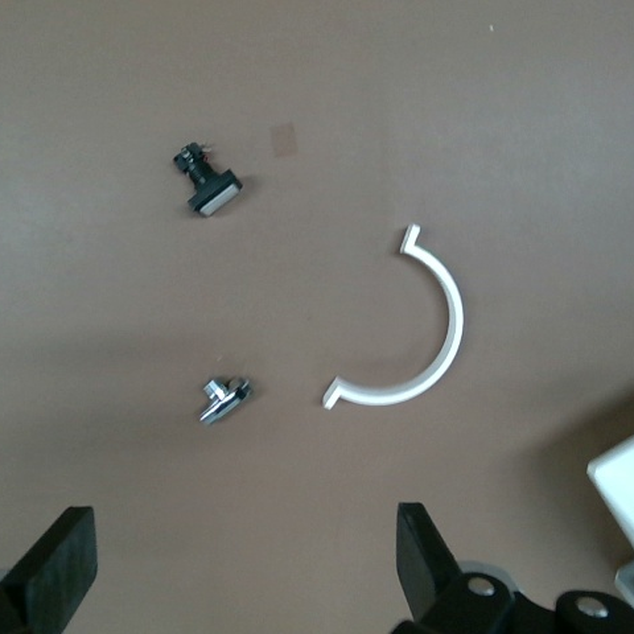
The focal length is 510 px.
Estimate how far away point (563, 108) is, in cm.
47.3
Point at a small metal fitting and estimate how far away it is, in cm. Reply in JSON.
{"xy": [226, 395], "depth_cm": 51.0}
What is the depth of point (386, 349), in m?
0.51
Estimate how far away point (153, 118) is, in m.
0.49
